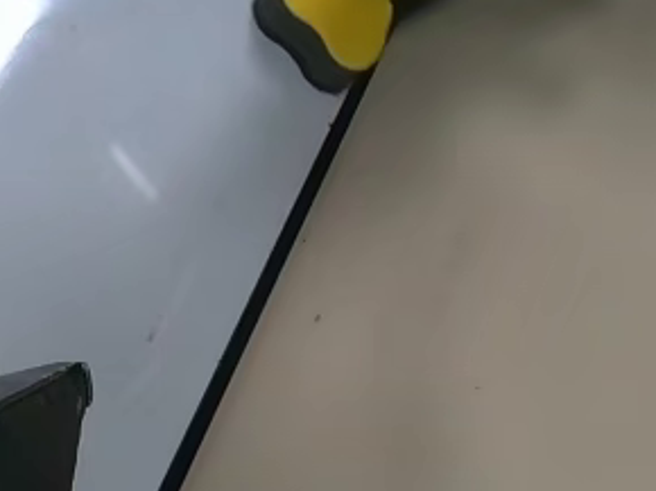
(1) How far does the camera sit from pixel (399, 455)? A rough figure will do.
Solution: Approximately 202 mm
(2) camera to pixel (344, 73) distance pls
A rough figure will do.
Solution: Approximately 252 mm
(3) At what distance from the camera does pixel (93, 247) appear? A rough figure will do.
Solution: Approximately 206 mm
(4) Which one is closer to the lens, pixel (424, 238) or pixel (26, 306), in this image?
Solution: Pixel (26, 306)
